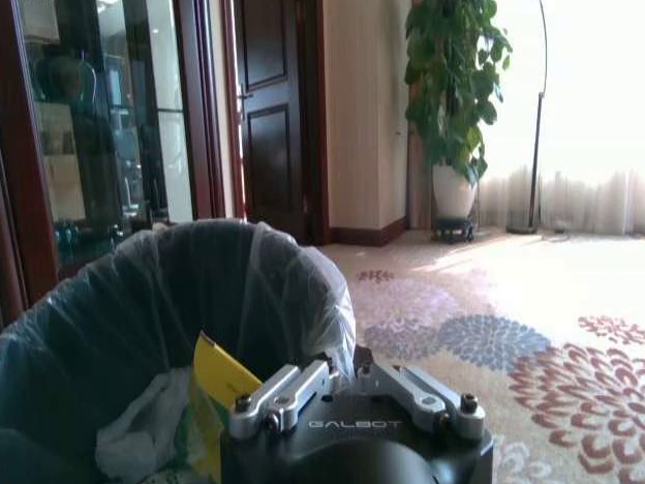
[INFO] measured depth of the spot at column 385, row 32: 236 cm
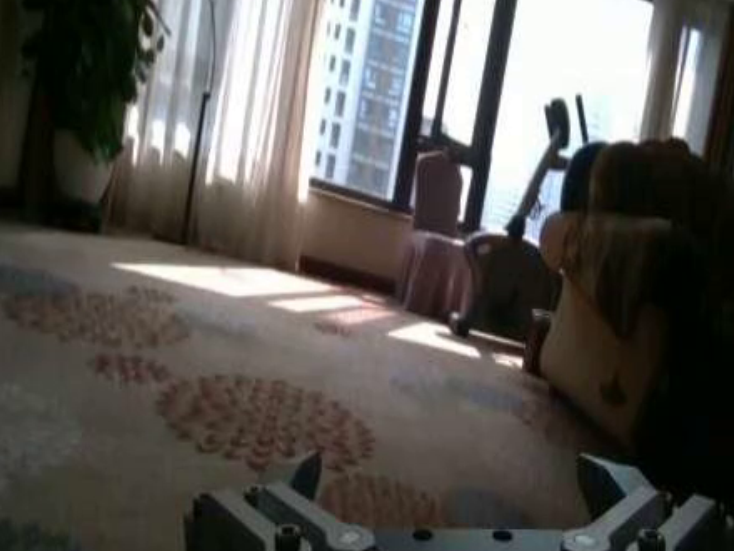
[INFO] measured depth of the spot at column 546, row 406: 229 cm
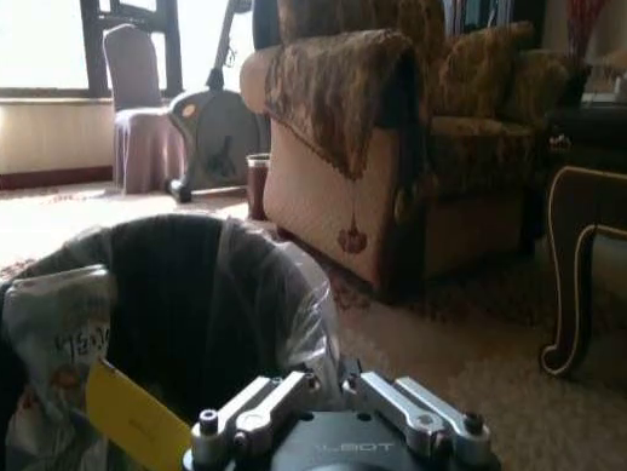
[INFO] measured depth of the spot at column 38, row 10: 282 cm
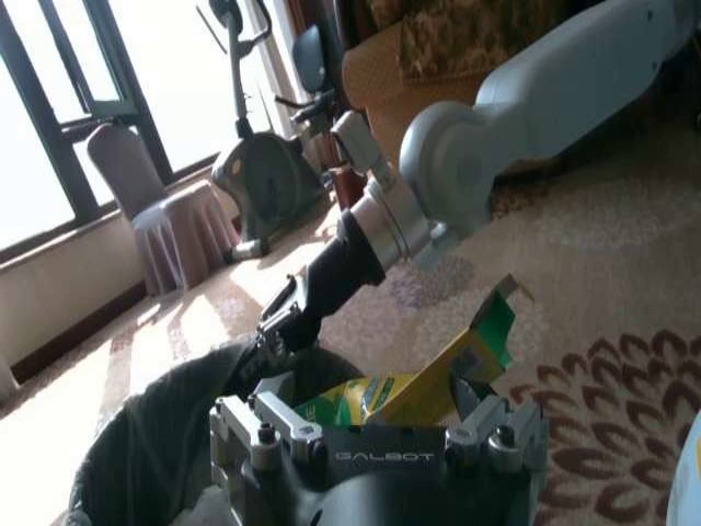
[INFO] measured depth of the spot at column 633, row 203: 113 cm
